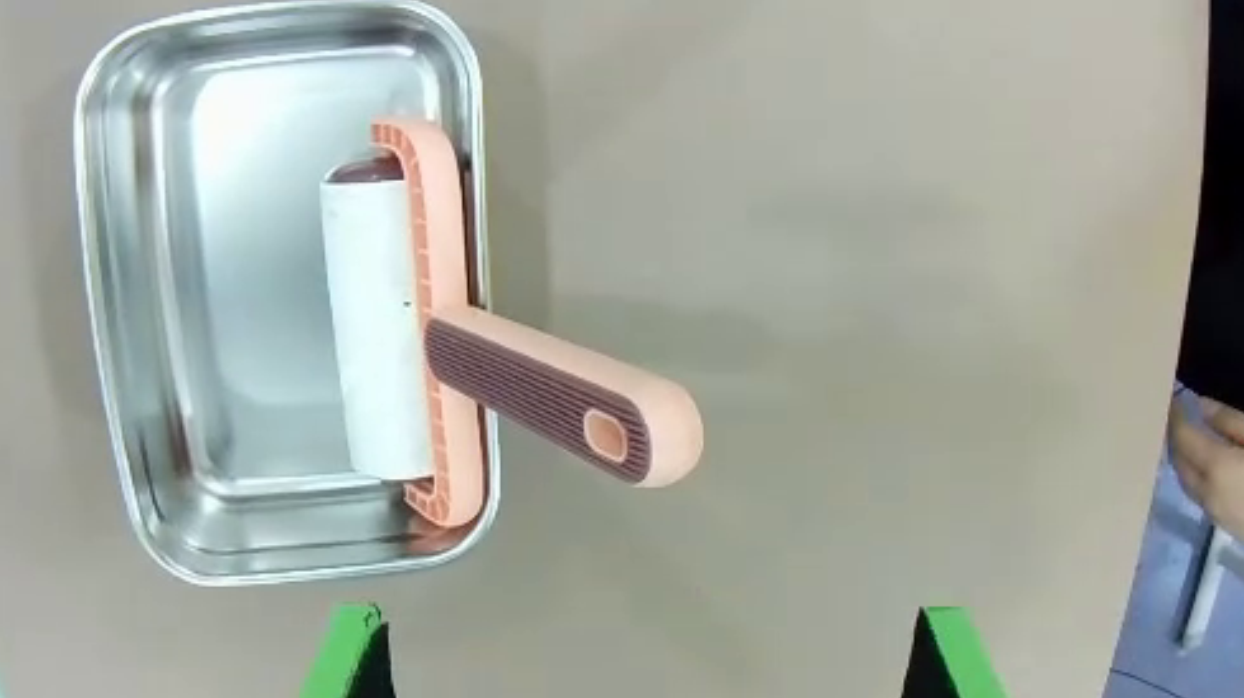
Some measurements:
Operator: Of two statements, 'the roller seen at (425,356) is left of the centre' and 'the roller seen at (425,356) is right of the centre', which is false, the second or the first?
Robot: The second.
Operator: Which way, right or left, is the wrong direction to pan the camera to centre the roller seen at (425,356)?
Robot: Right.
